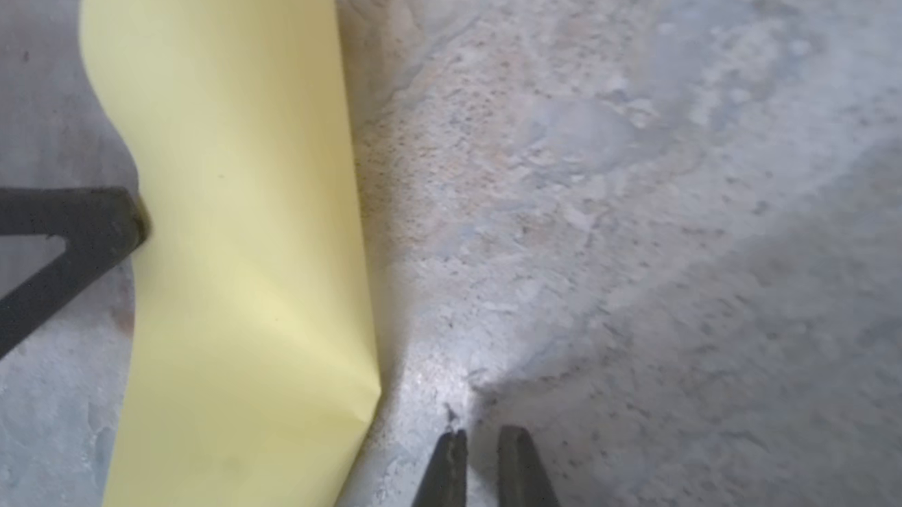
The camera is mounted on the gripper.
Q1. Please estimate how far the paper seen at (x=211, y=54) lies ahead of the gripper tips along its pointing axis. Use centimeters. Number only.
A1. 2.4

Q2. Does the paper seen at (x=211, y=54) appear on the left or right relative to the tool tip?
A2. left

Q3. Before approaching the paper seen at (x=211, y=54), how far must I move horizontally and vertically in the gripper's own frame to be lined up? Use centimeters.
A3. 5.1 left / 7.0 up

